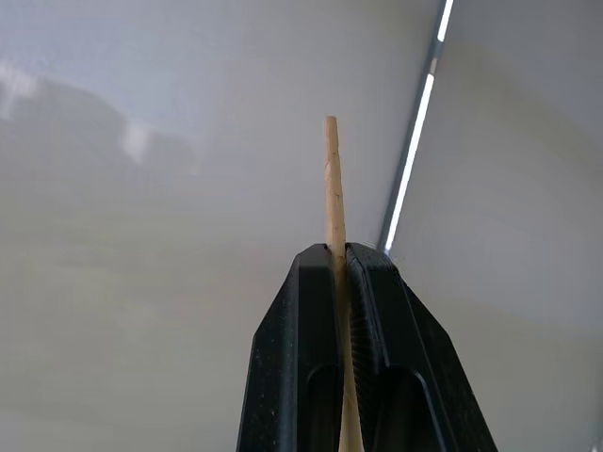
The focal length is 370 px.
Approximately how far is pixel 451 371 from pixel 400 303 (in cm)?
1.4

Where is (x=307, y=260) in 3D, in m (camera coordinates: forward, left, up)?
(0.080, -0.002, -0.007)

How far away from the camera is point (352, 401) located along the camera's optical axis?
8.0 cm

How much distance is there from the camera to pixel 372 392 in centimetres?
6.3

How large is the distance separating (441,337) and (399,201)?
560 mm

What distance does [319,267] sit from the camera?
76mm

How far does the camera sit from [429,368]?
61mm

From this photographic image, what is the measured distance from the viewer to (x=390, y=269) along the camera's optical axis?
77mm

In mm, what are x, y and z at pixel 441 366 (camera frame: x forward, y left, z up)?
(62, -23, -23)

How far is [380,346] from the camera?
2.48 inches

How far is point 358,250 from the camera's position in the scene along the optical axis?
0.296 feet

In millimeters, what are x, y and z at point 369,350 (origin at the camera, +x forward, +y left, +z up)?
(65, -12, -22)

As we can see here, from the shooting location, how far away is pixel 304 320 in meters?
0.065

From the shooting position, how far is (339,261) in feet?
0.299
